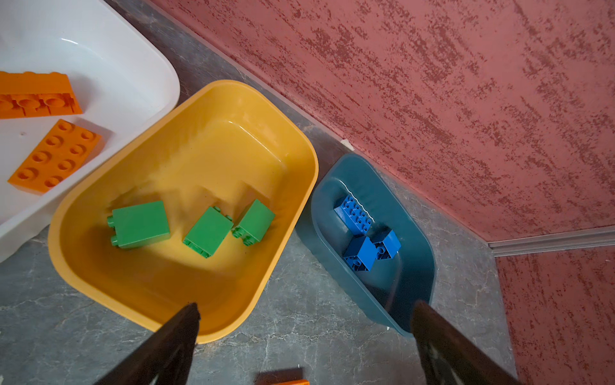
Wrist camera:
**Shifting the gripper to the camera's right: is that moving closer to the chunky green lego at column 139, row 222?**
No

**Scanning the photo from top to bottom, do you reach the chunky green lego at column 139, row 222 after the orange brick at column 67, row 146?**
Yes

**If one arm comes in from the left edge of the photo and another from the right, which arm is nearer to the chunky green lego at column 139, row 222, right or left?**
Left

